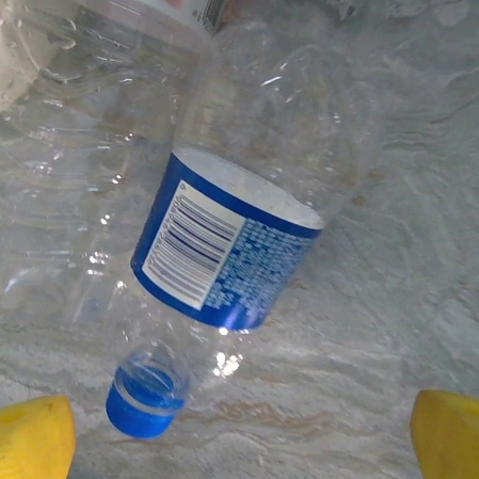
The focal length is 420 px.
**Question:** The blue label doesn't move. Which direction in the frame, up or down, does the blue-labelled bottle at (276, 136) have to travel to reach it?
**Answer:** Down.

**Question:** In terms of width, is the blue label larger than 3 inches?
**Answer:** No.

